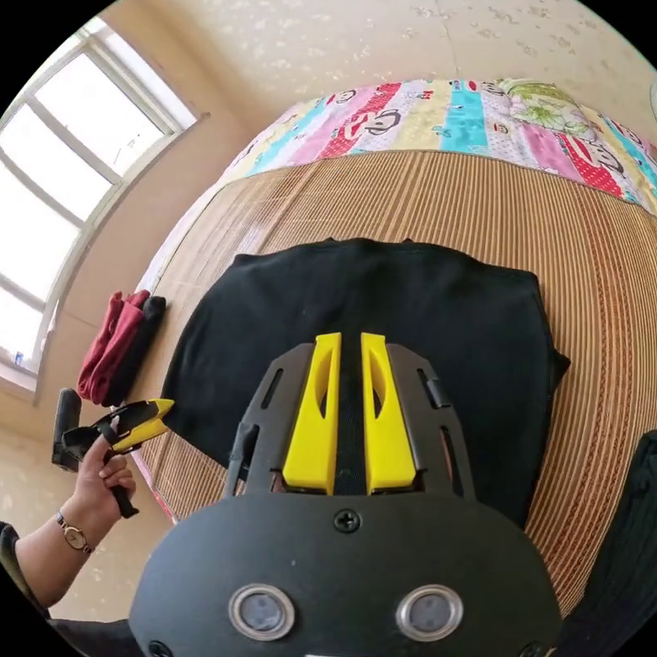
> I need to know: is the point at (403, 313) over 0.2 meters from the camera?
yep
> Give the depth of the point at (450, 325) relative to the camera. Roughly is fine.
Around 0.23 meters.
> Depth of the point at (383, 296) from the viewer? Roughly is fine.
It's about 0.28 meters away.
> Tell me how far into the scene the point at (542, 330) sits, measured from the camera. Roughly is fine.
The depth is 0.19 meters.
